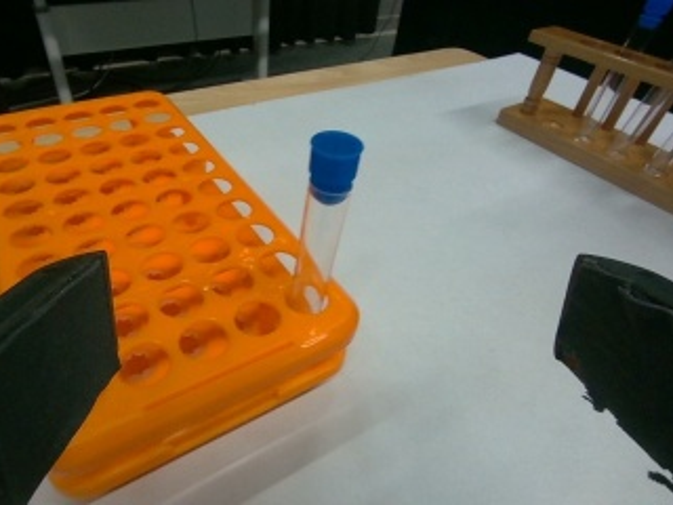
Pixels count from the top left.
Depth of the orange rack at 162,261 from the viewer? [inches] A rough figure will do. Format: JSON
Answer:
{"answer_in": 8}
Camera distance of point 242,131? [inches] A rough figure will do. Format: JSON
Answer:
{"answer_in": 15}
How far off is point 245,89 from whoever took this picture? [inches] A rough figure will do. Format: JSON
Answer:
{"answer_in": 20}
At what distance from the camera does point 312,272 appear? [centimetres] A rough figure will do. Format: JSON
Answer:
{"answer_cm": 18}
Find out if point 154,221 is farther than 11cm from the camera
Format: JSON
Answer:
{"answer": true}
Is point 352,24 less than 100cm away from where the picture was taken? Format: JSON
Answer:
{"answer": false}
